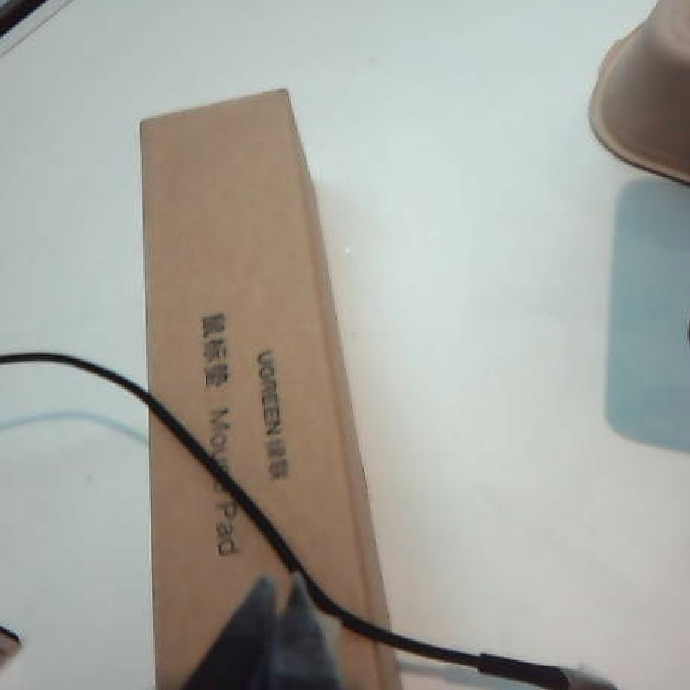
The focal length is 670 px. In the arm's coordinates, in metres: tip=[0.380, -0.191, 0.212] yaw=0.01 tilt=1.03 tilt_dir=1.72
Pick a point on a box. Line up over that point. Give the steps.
Box: pixel (246, 362)
Spot straight below the gripper: (423, 676)
Error right in the picture ~ -0.051 m
Error up in the picture ~ 0.095 m
Picture right, in the arm's axes = (cos(yaw), sin(yaw)) = (cos(0.01), sin(0.01)) = (1.000, 0.010)
Picture up, in the arm's axes = (-sin(yaw), cos(yaw)) = (-0.010, 1.000)
Move = error right * picture right + error up * picture up = -0.051 * (1.000, 0.010) + 0.095 * (-0.010, 1.000) = (-0.052, 0.094) m
Target = tip + move = (0.380, -0.191) + (-0.052, 0.094) = (0.328, -0.097) m
Distance to move = sqrt((-0.052)**2 + 0.094**2) = 0.107 m
Lined up to begin with (within 0.02 m)? 0.107 >= 0.02, so no
